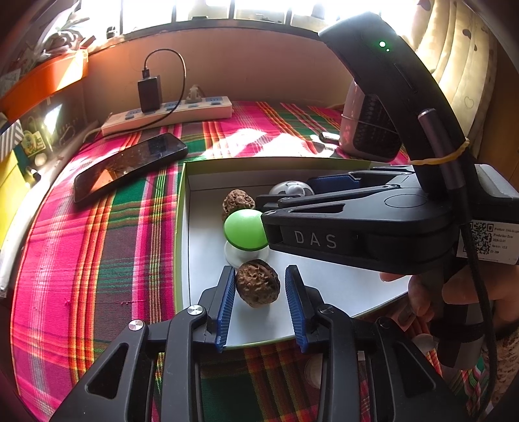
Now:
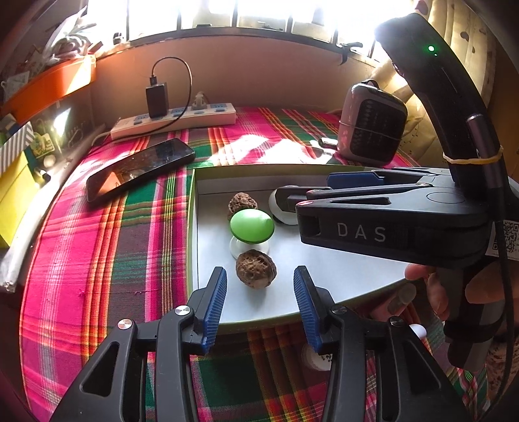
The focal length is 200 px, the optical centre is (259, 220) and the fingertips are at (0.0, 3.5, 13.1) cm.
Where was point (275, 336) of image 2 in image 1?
[276, 353]
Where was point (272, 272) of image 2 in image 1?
[275, 284]
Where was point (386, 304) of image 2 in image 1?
[396, 316]
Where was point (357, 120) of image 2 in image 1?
[361, 114]
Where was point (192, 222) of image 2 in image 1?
[182, 224]
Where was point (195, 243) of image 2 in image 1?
[185, 247]
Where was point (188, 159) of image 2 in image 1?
[181, 154]
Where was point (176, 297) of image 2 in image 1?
[165, 309]
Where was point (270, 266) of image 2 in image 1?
[272, 277]
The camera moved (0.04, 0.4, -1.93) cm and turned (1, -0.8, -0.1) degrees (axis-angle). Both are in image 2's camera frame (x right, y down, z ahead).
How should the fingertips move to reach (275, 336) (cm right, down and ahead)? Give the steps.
Same point in image 1: (276, 353)
Lens distortion: too large to triangulate
Depth ≈ 12.5 cm
Right of the camera ≈ 1.2 cm
Down from the camera ≈ 8.2 cm
Offset = (right, down, depth) - fingertips = (1.2, 8.2, 12.5) - (0.0, 3.5, 13.1) = (1.2, 4.7, -0.6) cm
Between the fingers? no
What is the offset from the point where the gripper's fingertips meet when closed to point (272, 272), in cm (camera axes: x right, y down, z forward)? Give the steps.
Same point in image 1: (275, 284)
Lens distortion: small
Corrected for the turn = (275, 284) rotated by (-1, 0.8, 0.1) degrees = (278, 288)
Shift in y = 288 - 272 = 16 px
Pixels from centre = 288 - 220 = 68 px
Depth = (focal length · move down - pixels from centre · move ahead) / shift = (200 · 0.4 - 68 · (-1.93)) / 16 = (80 - (-131.24)) / 16 = 211.24 / 16 = 13.2 cm
Right of the camera = (x - centre x) · depth / focal length = (272 - 259) · 13.2 / 200 = 0.9 cm
Down from the camera = (y - centre y) · depth / focal length = (272 - 220) · 13.2 / 200 = 3.4 cm
Offset = (right, down, depth) - fingertips = (0.9, 3.4, 13.2) - (0.0, 3.5, 13.1) = (0.9, -0.1, 0.1) cm
Between the fingers? yes
